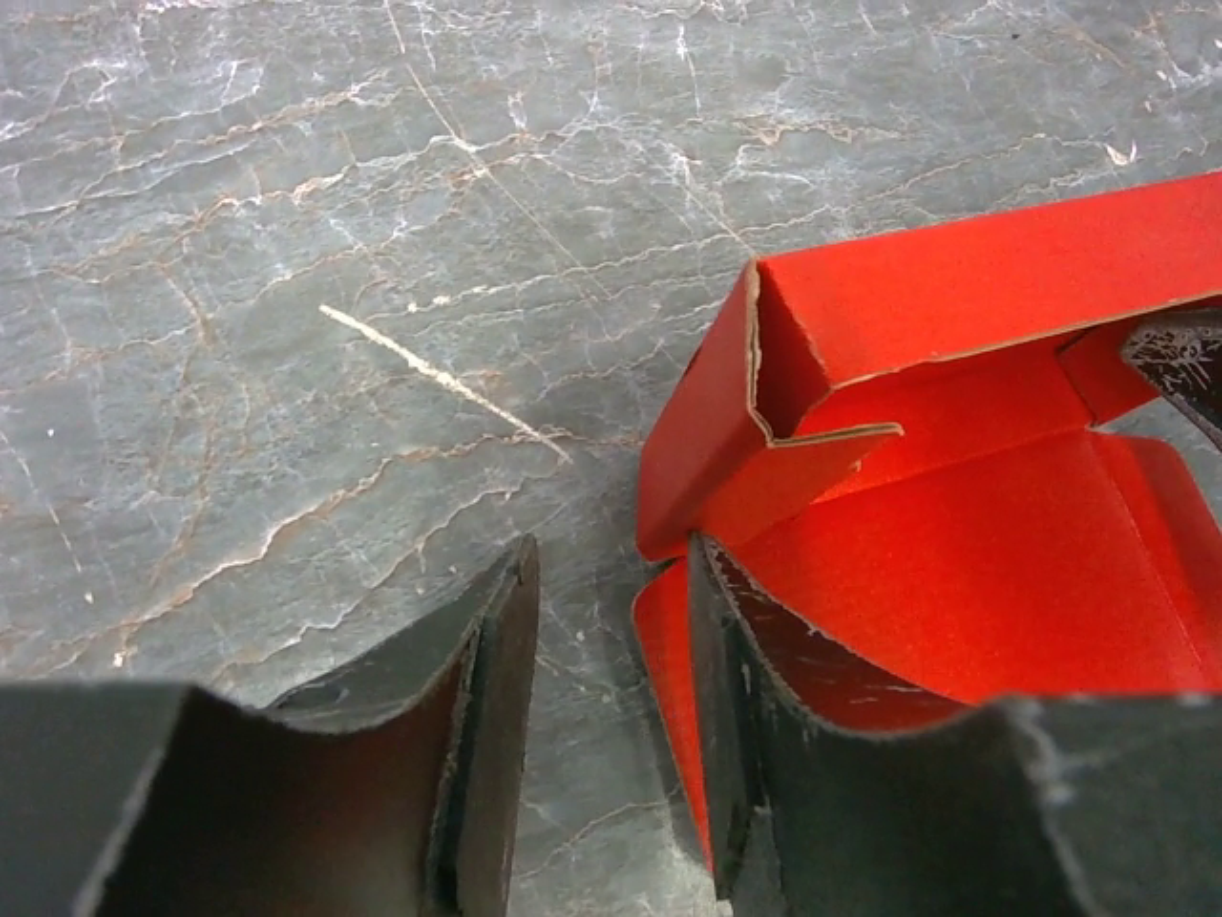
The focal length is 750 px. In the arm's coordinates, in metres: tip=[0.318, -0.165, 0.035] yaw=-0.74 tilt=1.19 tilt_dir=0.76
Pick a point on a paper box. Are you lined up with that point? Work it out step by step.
Paper box: at (930, 554)
Spot straight below the gripper: (596, 577)
Offset right in the image ≈ 0.080 m
Offset up in the image ≈ 0.006 m
Image right, in the arm's axes = (cos(yaw), sin(yaw)) = (cos(-0.74), sin(-0.74)) = (0.738, -0.674)
Image up, in the arm's axes = (-sin(yaw), cos(yaw)) = (0.674, 0.738)
Move = offset right · image right + offset up · image up = 0.080 · (0.738, -0.674) + 0.006 · (0.674, 0.738) = (0.063, -0.049) m
New position = tip + move = (0.318, -0.165) + (0.063, -0.049) = (0.381, -0.214) m
Distance to move = √(0.063² + (-0.049)²) = 0.080 m
Lined up (within 0.02 m)? 0.080 ≥ 0.02, so no
